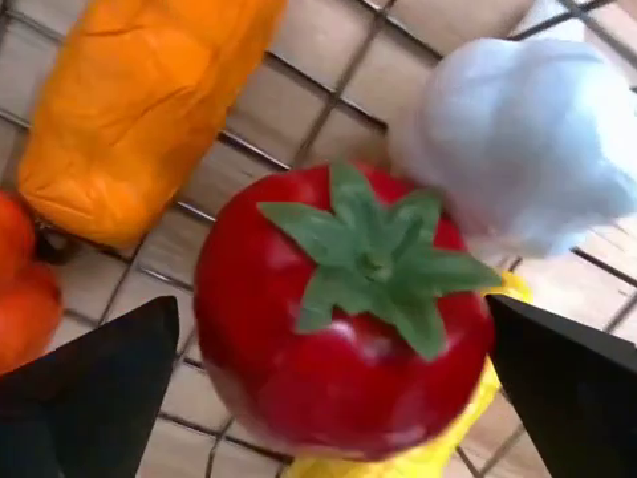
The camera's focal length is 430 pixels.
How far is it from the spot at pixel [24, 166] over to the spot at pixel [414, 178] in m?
About 0.092 m apart.
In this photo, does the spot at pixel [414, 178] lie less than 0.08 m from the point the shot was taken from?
No
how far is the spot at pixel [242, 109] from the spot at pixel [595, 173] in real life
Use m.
Roughly 0.091 m in a straight line.
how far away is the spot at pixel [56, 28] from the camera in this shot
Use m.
The spot at pixel [56, 28] sits about 0.112 m away.
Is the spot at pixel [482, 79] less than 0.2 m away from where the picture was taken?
Yes
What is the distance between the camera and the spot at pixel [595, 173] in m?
Close to 0.089 m.
